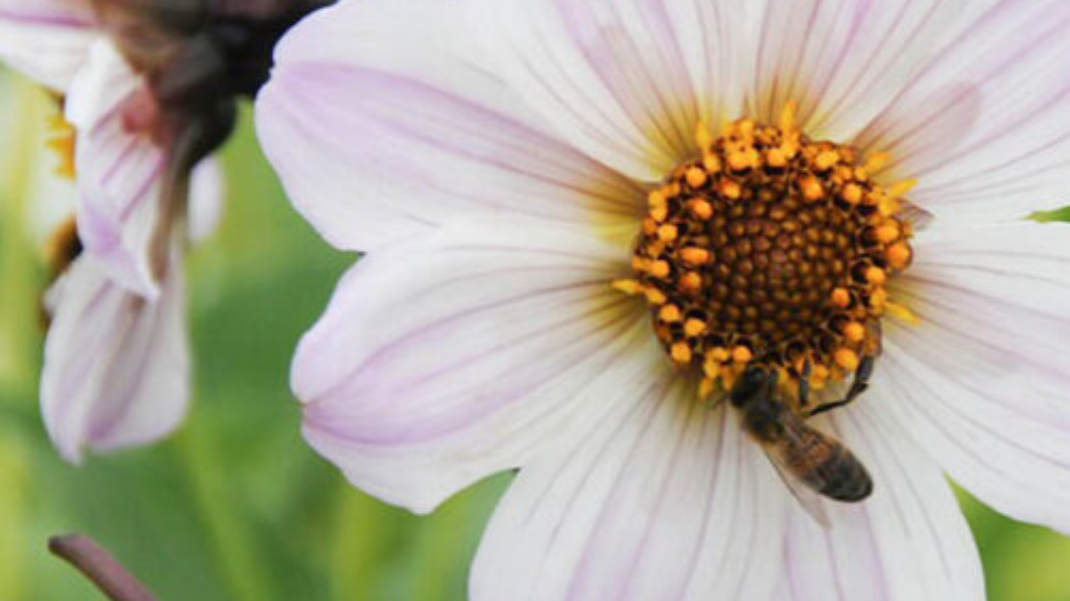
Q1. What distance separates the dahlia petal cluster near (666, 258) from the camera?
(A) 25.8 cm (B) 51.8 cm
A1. A

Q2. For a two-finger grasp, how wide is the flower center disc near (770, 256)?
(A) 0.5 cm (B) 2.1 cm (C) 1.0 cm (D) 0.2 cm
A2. B

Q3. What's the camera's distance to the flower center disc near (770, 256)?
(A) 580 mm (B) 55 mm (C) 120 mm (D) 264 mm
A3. D

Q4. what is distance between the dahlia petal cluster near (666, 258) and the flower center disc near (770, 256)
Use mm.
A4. 10 mm

